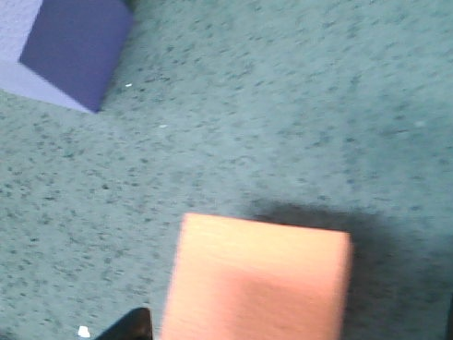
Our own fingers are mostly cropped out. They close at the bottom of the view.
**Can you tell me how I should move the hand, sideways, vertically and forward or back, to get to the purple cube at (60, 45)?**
left: 10.8 cm / up: 6.8 cm / forward: 12.0 cm

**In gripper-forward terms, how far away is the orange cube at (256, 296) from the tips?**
3.8 cm

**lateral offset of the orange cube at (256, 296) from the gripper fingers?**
left: 1.5 cm

